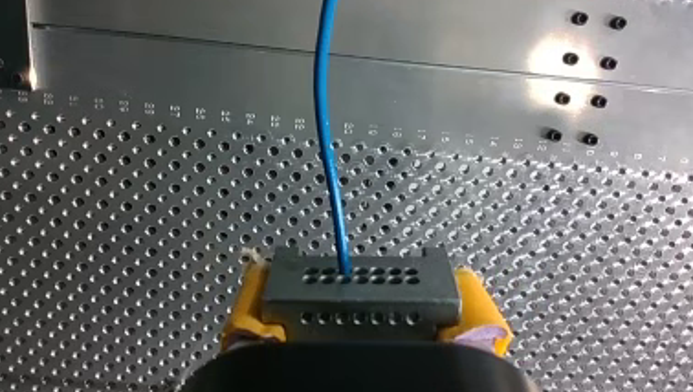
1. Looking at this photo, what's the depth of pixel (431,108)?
Depth: 44.3 centimetres.
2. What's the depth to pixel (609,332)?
50.4 centimetres.
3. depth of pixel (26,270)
The depth is 48.9 centimetres.
